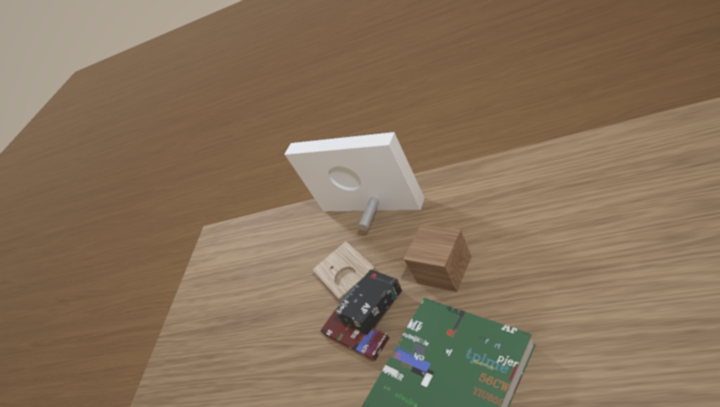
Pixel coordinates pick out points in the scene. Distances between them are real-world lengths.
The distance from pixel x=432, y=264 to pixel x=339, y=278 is 15.4 centimetres.
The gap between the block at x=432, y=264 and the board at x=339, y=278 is 6.1 centimetres.
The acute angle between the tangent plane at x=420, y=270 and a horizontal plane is 90 degrees.
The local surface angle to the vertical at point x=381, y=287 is 81 degrees.
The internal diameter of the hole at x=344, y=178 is 5.0 centimetres.
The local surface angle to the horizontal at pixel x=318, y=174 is 90 degrees.
